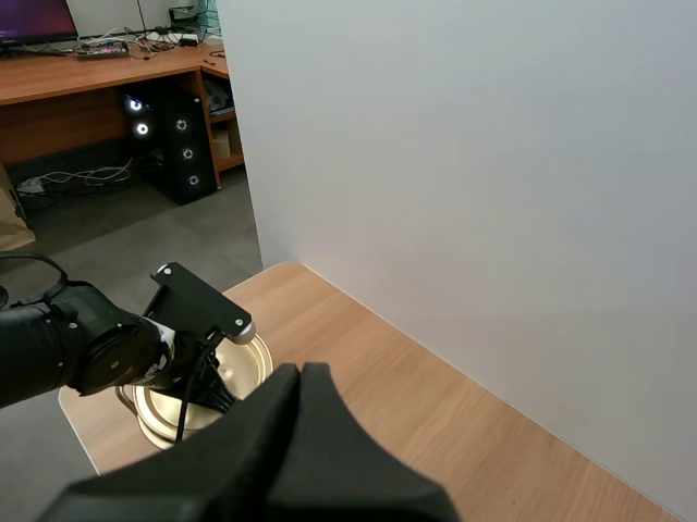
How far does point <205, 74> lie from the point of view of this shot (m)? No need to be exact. 2.22 m, roughly.
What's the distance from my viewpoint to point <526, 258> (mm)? It's 469 mm away.
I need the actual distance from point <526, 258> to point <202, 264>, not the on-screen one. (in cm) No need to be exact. About 169 cm apart.
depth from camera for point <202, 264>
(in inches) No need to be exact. Around 76 in.
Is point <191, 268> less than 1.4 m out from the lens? no
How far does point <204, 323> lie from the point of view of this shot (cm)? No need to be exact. Looks like 40 cm.
